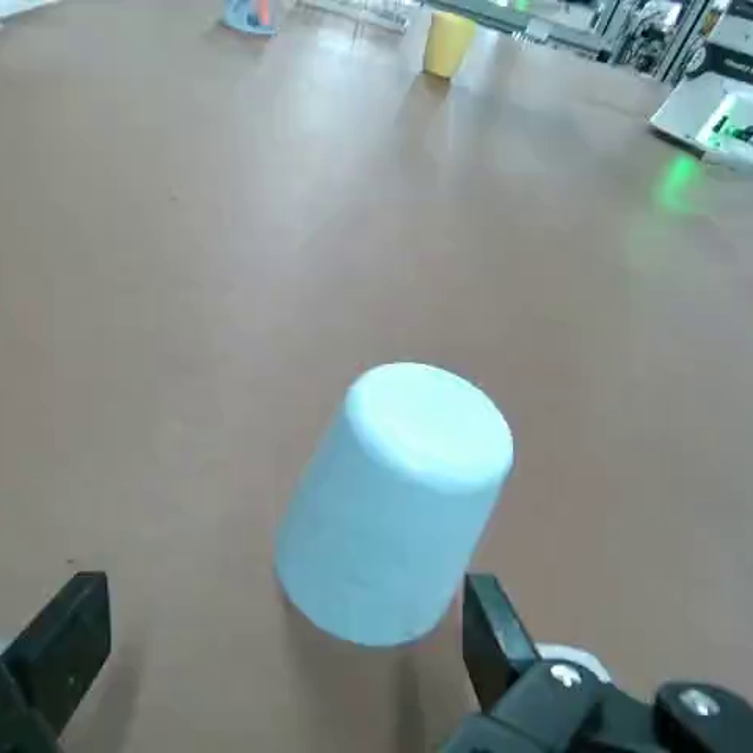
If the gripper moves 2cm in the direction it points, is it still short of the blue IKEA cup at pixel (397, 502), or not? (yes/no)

yes

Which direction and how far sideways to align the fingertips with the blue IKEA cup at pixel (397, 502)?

1.2in to the right

